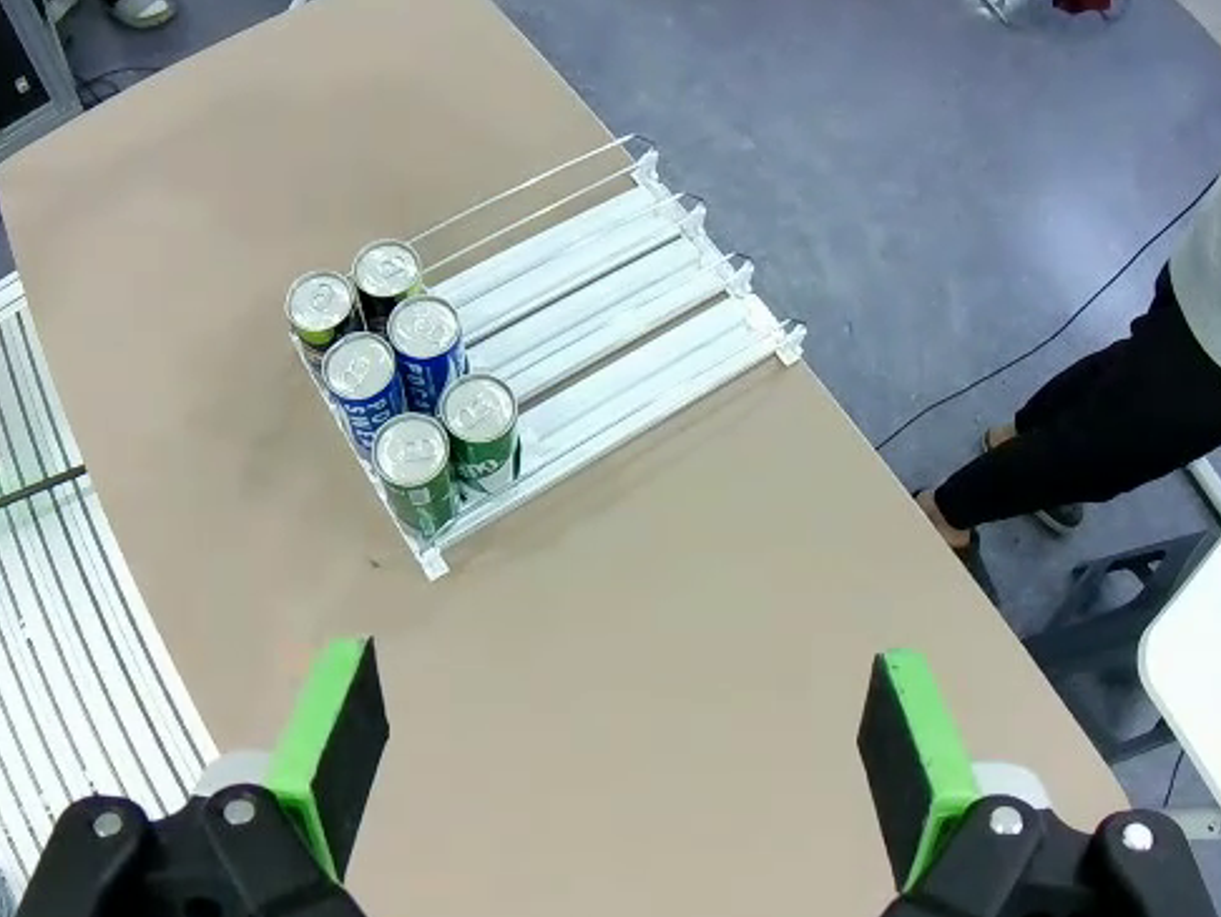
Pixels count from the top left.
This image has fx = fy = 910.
Question: How wide does the hand have to open to take the green can at 478,415 (millimetres)? Answer in a sentence.
Answer: For the green can at 478,415, the width is 47 mm.

Question: How far away does the green can at 478,415 sit from the point where this was shot (millimetres)? Answer in a sentence.
Answer: Relative to the camera, the green can at 478,415 sits at a depth of 603 mm.

Question: How far off is the green can at 478,415 from the blue-and-white can at 423,327 (millimetres)? Answer in a sentence.
Answer: The green can at 478,415 lies at a distance from the blue-and-white can at 423,327 of about 79 mm.

